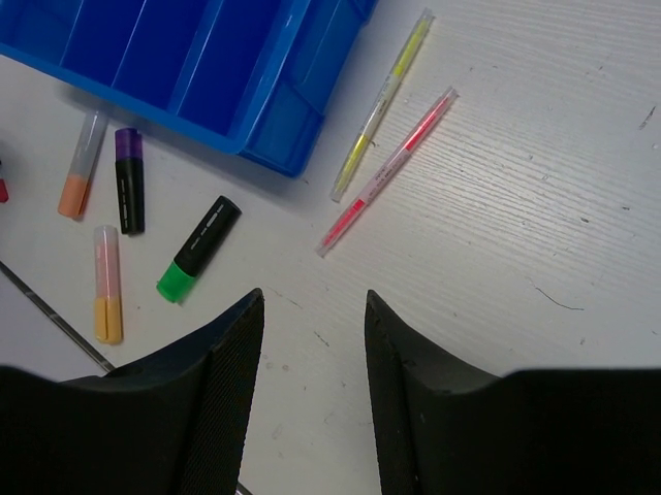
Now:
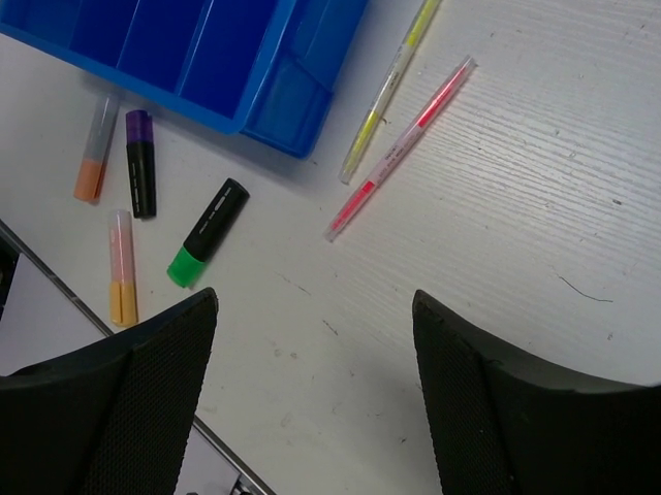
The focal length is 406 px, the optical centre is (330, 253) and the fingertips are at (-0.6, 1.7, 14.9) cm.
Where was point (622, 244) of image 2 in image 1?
[590, 258]
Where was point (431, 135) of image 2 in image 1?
[417, 157]
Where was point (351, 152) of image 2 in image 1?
[342, 172]
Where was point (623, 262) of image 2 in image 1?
[591, 274]
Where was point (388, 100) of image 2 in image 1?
[377, 125]
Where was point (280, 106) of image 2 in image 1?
[277, 128]
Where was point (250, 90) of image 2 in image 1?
[251, 113]
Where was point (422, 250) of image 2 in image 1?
[410, 264]
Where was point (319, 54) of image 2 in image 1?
[313, 80]
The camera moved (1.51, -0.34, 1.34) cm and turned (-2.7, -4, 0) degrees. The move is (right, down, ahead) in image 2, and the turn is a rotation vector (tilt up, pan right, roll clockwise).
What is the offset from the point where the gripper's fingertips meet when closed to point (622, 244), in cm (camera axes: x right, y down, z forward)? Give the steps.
In image 1: (590, 258)
Lens distortion: small
Corrected for the turn = (590, 258) rotated by (2.7, 4, 0) degrees = (632, 239)
Shift in x = 632 - 622 = 10 px
Pixels from centre = 632 - 330 = 302 px
Depth = (focal length · move right - pixels from centre · move ahead) / shift = (406 · 1.51 - 302 · 1.34) / 10 = (613.06 - 404.68) / 10 = 208.38 / 10 = 20.8 cm
Right of the camera ≈ 15.2 cm
Down from the camera ≈ -0.5 cm
From the fingertips = (right, down, depth) - fingertips = (15.2, -0.5, 20.8) - (-0.6, 1.7, 14.9) = (15.8, -2.2, 5.9) cm
If I closed now, would that point be between the fingertips? no
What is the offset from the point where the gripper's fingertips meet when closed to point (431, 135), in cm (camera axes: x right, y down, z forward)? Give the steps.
In image 1: (417, 157)
Lens distortion: small
Corrected for the turn = (417, 157) rotated by (2.7, 4, 0) degrees = (448, 135)
Shift in x = 448 - 431 = 17 px
Pixels from centre = 448 - 330 = 118 px
Depth = (focal length · move right - pixels from centre · move ahead) / shift = (406 · 1.51 - 118 · 1.34) / 17 = (613.06 - 158.12) / 17 = 454.94 / 17 = 26.8 cm
Right of the camera = (x - centre x) · depth / focal length = (431 - 330) · 26.8 / 406 = 6.7 cm
Down from the camera = (y - centre y) · depth / focal length = (135 - 253) · 26.8 / 406 = -7.8 cm
From the fingertips = (right, down, depth) - fingertips = (6.7, -7.8, 26.8) - (-0.6, 1.7, 14.9) = (7.3, -9.5, 11.9) cm
If I closed now, would that point be between the fingertips? no
